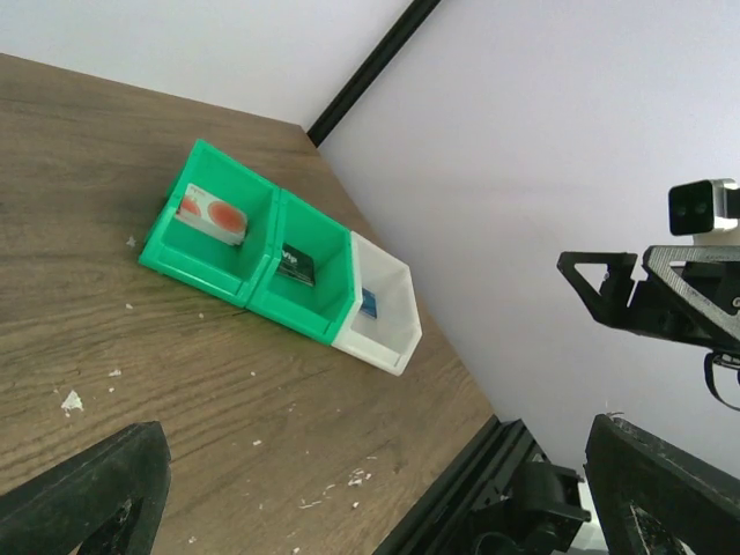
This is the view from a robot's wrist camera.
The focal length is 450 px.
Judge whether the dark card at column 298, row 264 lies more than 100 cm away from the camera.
nope
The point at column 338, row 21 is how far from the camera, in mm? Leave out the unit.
794
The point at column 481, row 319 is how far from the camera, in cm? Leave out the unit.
86.8
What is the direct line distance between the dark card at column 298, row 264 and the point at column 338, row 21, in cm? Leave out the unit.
45.6
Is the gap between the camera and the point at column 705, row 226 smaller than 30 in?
yep
